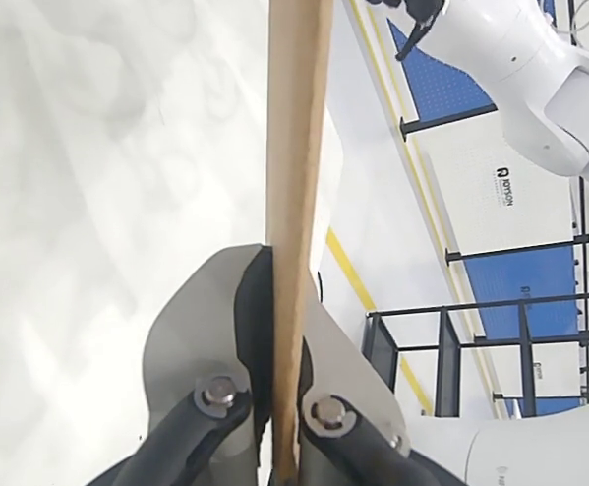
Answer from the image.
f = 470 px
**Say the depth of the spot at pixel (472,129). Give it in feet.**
11 ft

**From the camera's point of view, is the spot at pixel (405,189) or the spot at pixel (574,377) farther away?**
The spot at pixel (574,377)

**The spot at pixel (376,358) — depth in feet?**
7 ft

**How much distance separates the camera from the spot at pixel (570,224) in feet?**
12 ft

